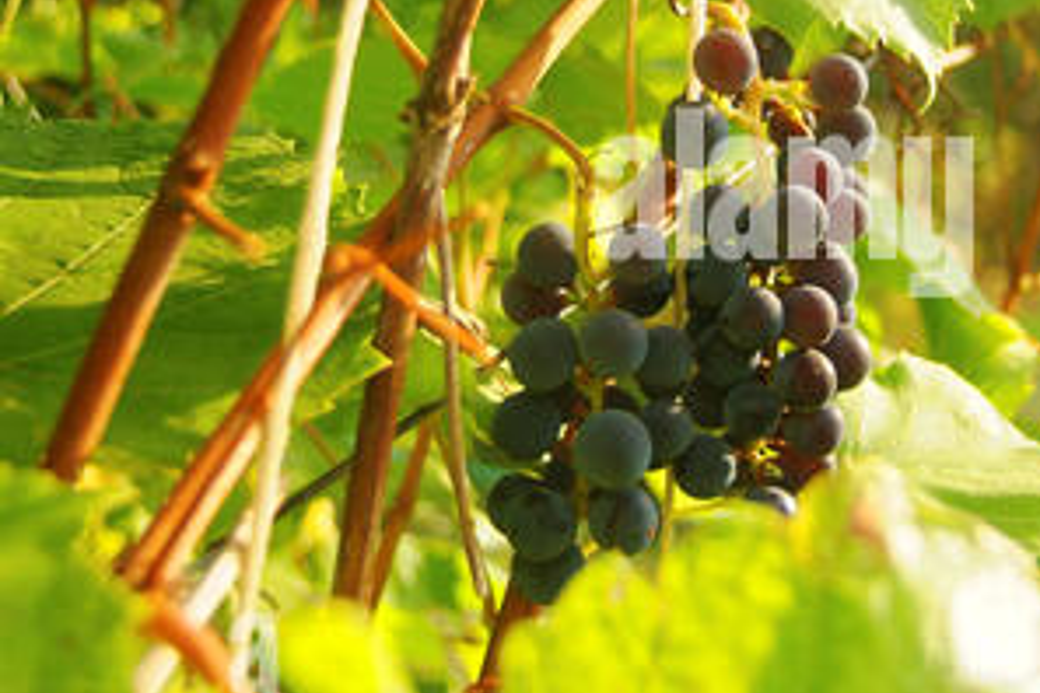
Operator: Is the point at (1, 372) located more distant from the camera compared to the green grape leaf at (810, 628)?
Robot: yes
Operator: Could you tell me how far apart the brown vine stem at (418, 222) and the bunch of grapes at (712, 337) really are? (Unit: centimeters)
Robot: 8.8
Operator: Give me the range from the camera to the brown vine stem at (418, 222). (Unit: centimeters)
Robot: 48.9
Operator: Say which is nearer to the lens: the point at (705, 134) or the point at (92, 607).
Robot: point at (92, 607)
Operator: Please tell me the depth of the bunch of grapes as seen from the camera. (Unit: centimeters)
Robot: 54.4
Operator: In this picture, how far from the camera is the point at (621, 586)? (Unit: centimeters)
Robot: 39.6
